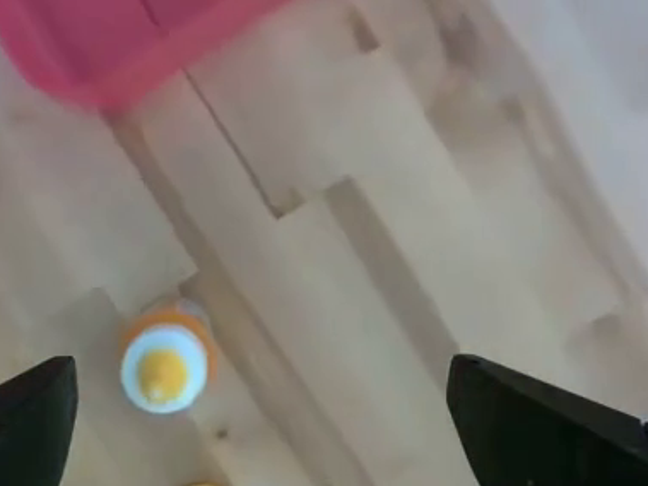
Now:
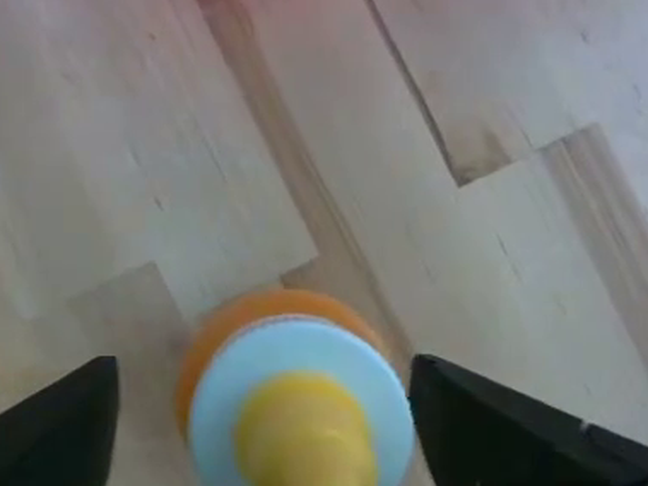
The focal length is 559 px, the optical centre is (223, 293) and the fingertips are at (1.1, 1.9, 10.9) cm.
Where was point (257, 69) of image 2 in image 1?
[149, 162]
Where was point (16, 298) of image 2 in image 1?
[17, 316]
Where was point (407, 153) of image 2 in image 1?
[244, 203]
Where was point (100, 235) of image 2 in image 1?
[64, 274]
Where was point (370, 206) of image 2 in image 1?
[225, 237]
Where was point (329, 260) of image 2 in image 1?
[205, 273]
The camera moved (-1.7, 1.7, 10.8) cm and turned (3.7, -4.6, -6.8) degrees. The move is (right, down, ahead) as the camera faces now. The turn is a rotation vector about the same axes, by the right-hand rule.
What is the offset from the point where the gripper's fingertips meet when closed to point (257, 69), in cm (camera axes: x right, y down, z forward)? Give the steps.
Same point in image 1: (149, 162)
Lens distortion: small
Without the rotation = (149, 162) rotated by (-3.7, 4.6, 6.8) degrees = (208, 195)
Shift in y = 195 - 69 = 126 px
Pixels from centre = 195 - 293 = -98 px
Depth = (focal length * move down - pixels from centre * move ahead) / shift = (559 * 1.7 - (-98) * 10.8) / 126 = (950.3 - (-1058.4)) / 126 = 2008.7 / 126 = 15.9 cm
Right of the camera = (x - centre x) * depth / focal length = (257 - 223) * 15.9 / 559 = 1.0 cm
Down from the camera = (y - centre y) * depth / focal length = (69 - 293) * 15.9 / 559 = -6.4 cm
From the fingertips = (right, down, depth) - fingertips = (1.0, -6.4, 15.9) - (1.1, 1.9, 10.9) = (-0.1, -8.3, 5.0) cm
Is that point where the fingertips would close? no
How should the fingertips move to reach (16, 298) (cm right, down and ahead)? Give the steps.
Same point in image 1: (17, 316)
Lens distortion: small
Without the rotation = (17, 316) rotated by (-3.7, 4.6, 6.8) degrees = (63, 330)
Shift in x = 63 - 16 = 47 px
Pixels from centre = 63 - 223 = -160 px
Depth = (focal length * move right - pixels from centre * move ahead) / shift = (559 * (-1.7) - (-160) * 10.8) / 47 = (-950.3 - (-1728)) / 47 = 777.7 / 47 = 16.5 cm
Right of the camera = (x - centre x) * depth / focal length = (16 - 223) * 16.5 / 559 = -6.1 cm
Down from the camera = (y - centre y) * depth / focal length = (298 - 293) * 16.5 / 559 = 0.1 cm
From the fingertips = (right, down, depth) - fingertips = (-6.1, 0.1, 16.5) - (1.1, 1.9, 10.9) = (-7.2, -1.8, 5.6) cm
Is that point where the fingertips would close? no
